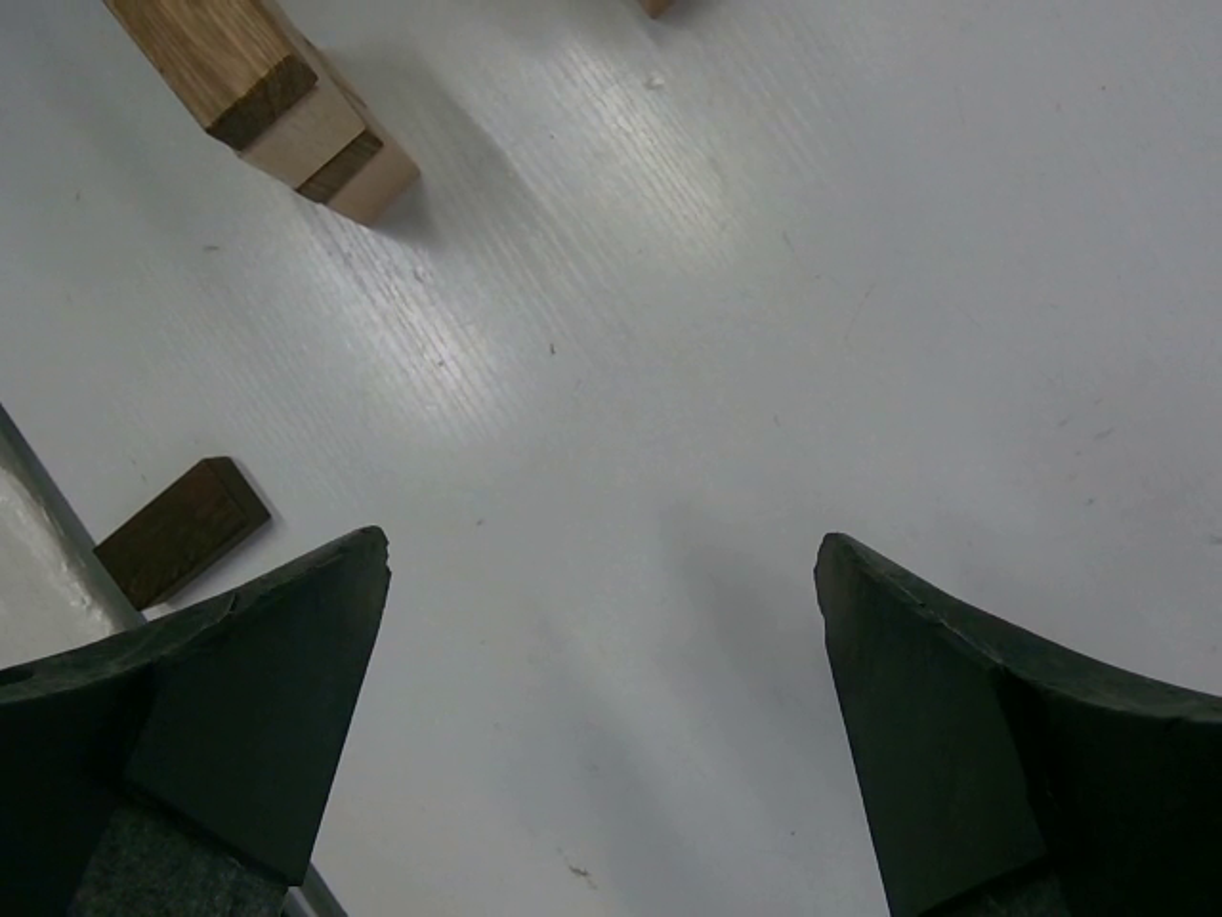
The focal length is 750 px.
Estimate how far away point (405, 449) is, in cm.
27.7
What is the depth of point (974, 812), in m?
0.081
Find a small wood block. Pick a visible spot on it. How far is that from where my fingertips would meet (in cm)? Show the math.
Where the fingertips would meet: at (599, 547), depth: about 14.9 cm
Small wood block: at (210, 511), depth: about 27.4 cm
Forward = object depth - fingertip depth = 27.4 - 14.9 = 12.5 cm
Right of the fingertips: about -14.7 cm
Down from the fingertips: about 0.2 cm
Total distance = sqrt(forward^2 + right^2 + down^2) = sqrt(12.5^2 + (-14.7)^2 + 0.2^2) = 19.3 cm
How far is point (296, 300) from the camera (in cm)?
27.9
